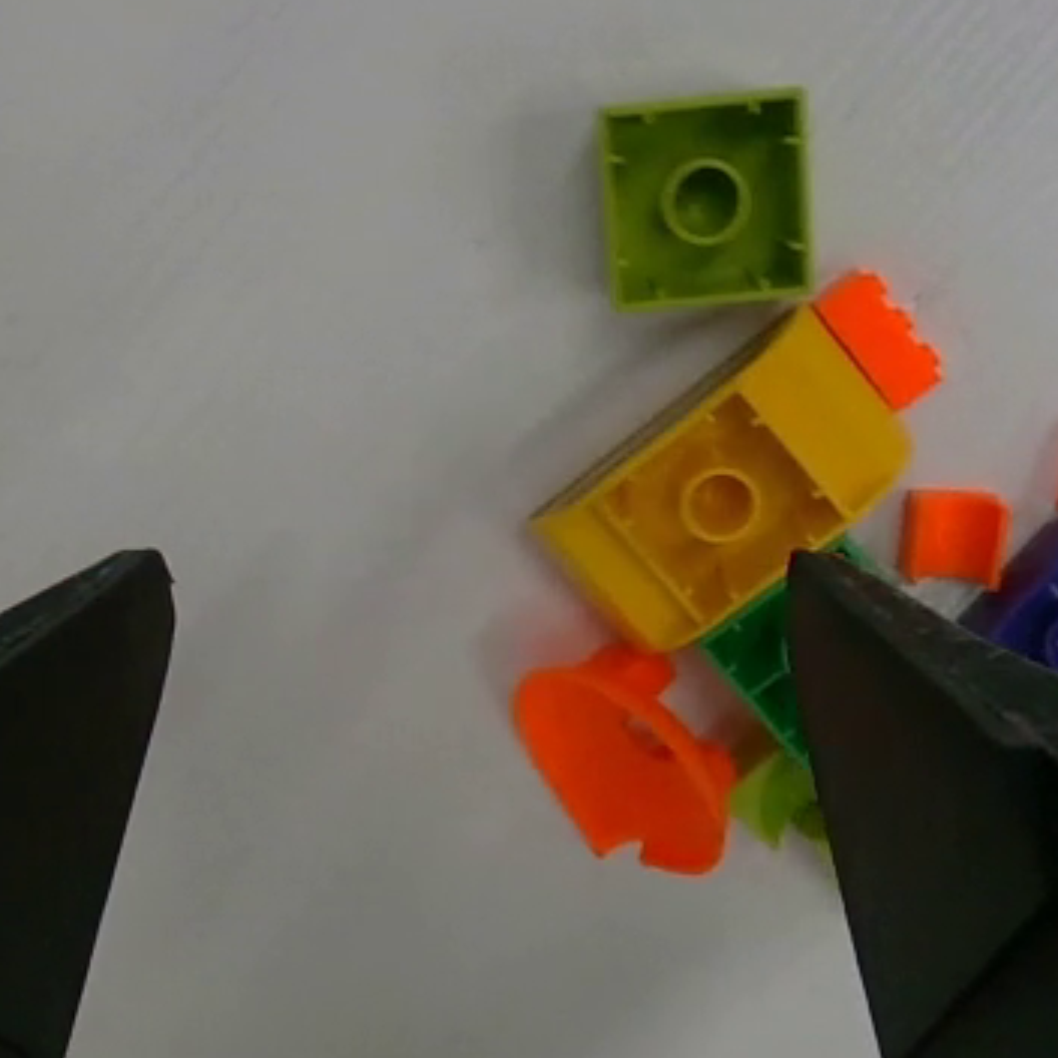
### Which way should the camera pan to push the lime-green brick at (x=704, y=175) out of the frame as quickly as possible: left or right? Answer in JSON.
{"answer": "left"}

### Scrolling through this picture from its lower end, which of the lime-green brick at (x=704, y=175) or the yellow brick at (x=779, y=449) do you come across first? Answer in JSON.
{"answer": "the yellow brick"}

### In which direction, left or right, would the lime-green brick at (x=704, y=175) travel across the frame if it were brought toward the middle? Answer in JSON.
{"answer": "left"}

